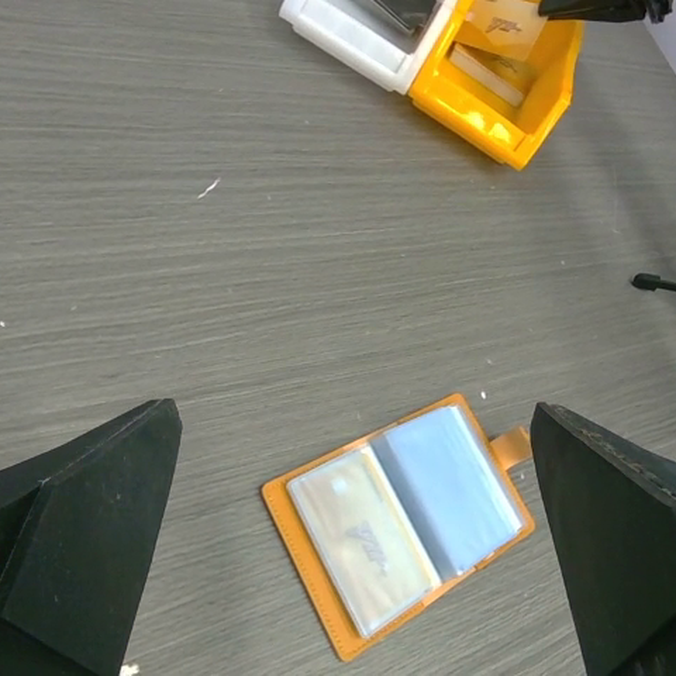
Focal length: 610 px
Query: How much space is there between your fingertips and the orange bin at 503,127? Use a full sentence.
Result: The orange bin at 503,127 is located 432 mm from the end effector's fingertips.
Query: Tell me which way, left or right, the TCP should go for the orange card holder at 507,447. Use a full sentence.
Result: With the gripper as reference, the orange card holder at 507,447 sits to the right.
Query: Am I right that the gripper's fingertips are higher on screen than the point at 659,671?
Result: Yes.
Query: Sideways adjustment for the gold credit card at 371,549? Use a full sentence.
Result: The lateral shift required before the jaws line up with the gold credit card at 371,549 is 7 mm to the right.
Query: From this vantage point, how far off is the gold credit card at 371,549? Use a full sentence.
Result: From the viewpoint of this photo, the gold credit card at 371,549 is 347 mm away.
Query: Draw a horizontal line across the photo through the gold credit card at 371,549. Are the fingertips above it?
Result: Yes.
